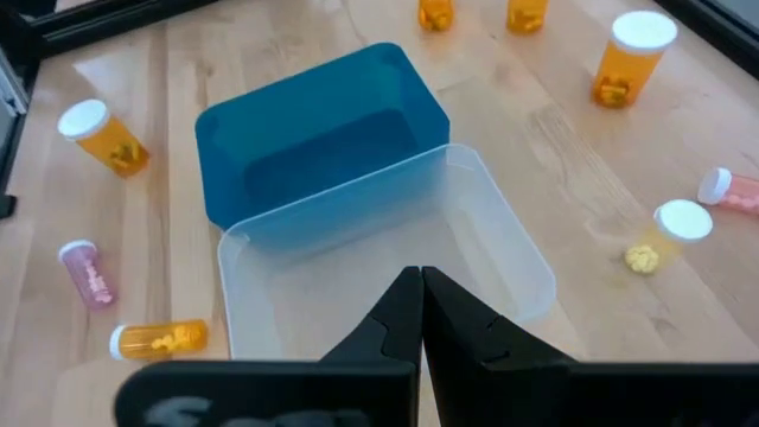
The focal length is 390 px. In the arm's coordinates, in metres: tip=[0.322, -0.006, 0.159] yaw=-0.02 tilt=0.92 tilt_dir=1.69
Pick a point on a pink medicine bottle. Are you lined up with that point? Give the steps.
Pink medicine bottle: pixel (77, 254)
Where the gripper would land if lowered straight down: (444, 375)
Gap right in the picture ≈ -0.301 m
Gap up in the picture ≈ 0.098 m
Picture right, in the arm's axes = (cos(yaw), sin(yaw)) = (cos(-0.02), sin(-0.02)) = (1.000, -0.020)
Picture up, in the arm's axes = (-sin(yaw), cos(yaw)) = (0.020, 1.000)
Move = gap right × picture right + gap up × picture up = -0.301 × (1.000, -0.020) + 0.098 × (0.020, 1.000) = (-0.299, 0.104) m
Goal = tip + move = (0.322, -0.006) + (-0.299, 0.104) = (0.023, 0.098) m
Length of the move = √((-0.299)² + 0.104²) = 0.317 m
Lined up (within 0.02 m)? 0.317 ≥ 0.02, so no
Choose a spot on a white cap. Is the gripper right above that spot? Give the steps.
White cap: pixel (681, 217)
Where the gripper would land if lowered straight down: (444, 375)
Gap right in the picture ≈ 0.144 m
Gap up in the picture ≈ 0.073 m
Picture right, in the arm's axes = (cos(yaw), sin(yaw)) = (cos(-0.02), sin(-0.02)) = (1.000, -0.020)
Picture up, in the arm's axes = (-sin(yaw), cos(yaw)) = (0.020, 1.000)
Move = gap right × picture right + gap up × picture up = 0.144 × (1.000, -0.020) + 0.073 × (0.020, 1.000) = (0.145, 0.070) m
Goal = tip + move = (0.322, -0.006) + (0.145, 0.070) = (0.467, 0.064) m
Length of the move = √(0.145² + 0.070²) = 0.161 m
Lined up (within 0.02 m)? 0.161 ≥ 0.02, so no
